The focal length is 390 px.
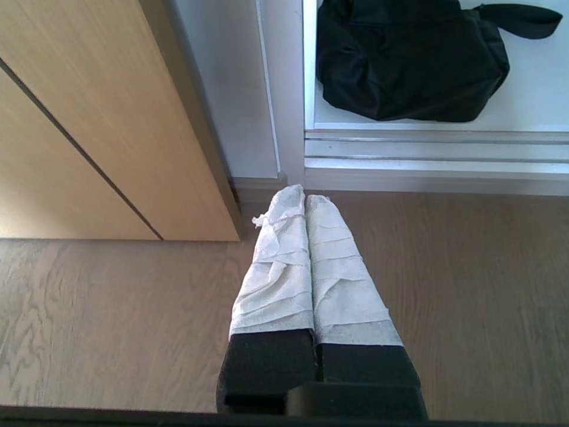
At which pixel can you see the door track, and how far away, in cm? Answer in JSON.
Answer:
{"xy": [472, 149], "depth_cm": 76.9}

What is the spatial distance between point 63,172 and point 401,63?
24.83 inches

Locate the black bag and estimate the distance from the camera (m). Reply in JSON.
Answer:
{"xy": [406, 65], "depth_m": 0.759}

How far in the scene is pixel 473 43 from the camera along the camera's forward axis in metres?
0.757

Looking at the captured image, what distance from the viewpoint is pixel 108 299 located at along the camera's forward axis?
28.96 inches

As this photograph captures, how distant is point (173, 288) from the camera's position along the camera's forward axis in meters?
0.741

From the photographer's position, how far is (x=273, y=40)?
47.2cm

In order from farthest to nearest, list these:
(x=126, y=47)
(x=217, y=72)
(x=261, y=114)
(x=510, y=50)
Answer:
(x=510, y=50) > (x=261, y=114) > (x=217, y=72) > (x=126, y=47)

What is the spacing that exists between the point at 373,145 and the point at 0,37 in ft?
2.062

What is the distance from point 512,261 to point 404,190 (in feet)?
0.783

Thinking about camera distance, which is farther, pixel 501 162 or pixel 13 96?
pixel 501 162

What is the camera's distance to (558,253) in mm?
749

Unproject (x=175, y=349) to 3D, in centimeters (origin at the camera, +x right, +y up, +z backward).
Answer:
(-20.2, -24.9, -69.2)

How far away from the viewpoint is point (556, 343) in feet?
2.227

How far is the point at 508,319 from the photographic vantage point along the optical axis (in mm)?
699

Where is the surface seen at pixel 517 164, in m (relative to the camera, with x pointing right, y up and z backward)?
(0.439, 0.093, -0.751)

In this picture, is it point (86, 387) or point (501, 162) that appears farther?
point (501, 162)

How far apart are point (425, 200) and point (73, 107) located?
662 mm

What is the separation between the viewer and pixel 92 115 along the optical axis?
407 millimetres
